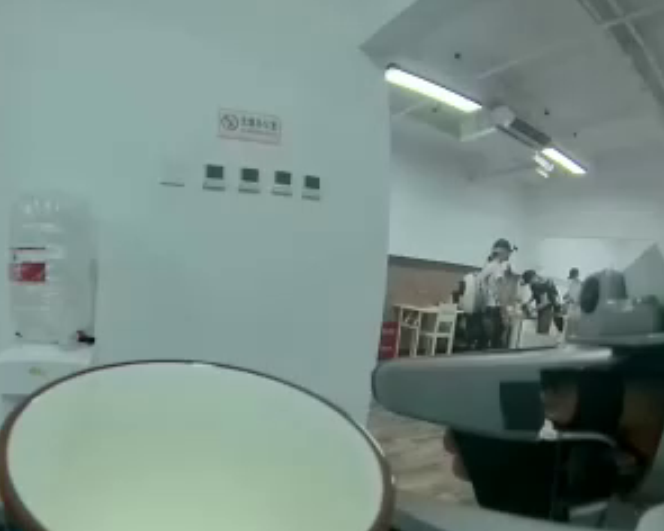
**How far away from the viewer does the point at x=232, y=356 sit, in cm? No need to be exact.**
126 cm

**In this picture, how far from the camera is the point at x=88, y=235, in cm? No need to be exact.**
83 cm

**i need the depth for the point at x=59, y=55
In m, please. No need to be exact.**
0.88 m

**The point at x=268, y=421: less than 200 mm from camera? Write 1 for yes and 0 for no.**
1

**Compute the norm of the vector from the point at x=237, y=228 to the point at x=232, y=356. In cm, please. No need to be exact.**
50 cm

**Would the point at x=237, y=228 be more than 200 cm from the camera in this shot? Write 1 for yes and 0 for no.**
0

